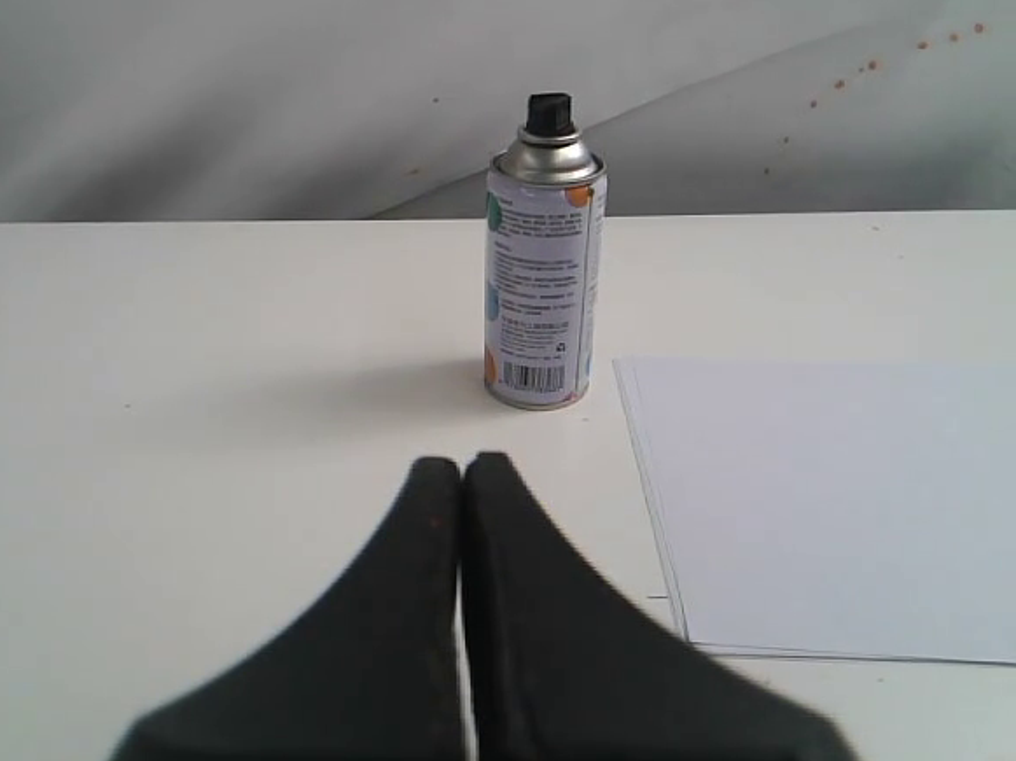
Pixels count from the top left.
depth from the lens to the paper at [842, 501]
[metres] 0.401 metres
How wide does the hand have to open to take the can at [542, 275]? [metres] 0.058 metres
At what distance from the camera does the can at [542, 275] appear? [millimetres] 436 millimetres
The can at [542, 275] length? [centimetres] 16.5 centimetres
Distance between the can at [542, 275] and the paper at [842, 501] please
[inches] 6.9 inches
